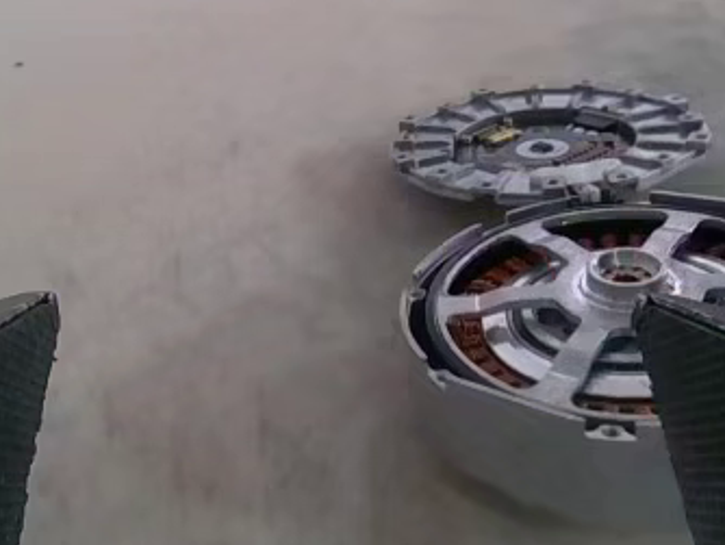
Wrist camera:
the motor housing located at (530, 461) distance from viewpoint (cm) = 16.2
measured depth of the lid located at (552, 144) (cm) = 25.0
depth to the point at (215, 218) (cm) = 25.1
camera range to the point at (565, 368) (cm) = 16.7
